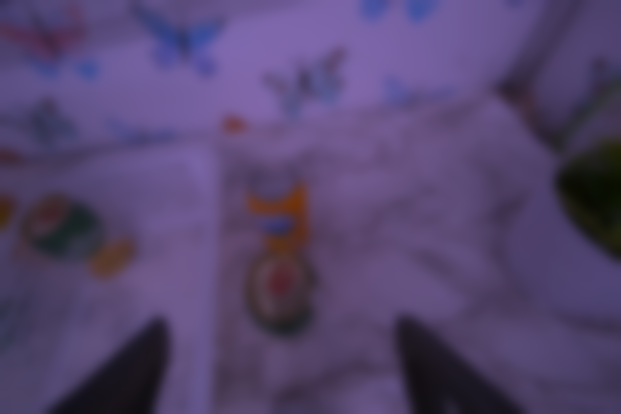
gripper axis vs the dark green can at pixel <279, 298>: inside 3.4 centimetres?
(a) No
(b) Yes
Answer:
(a) No
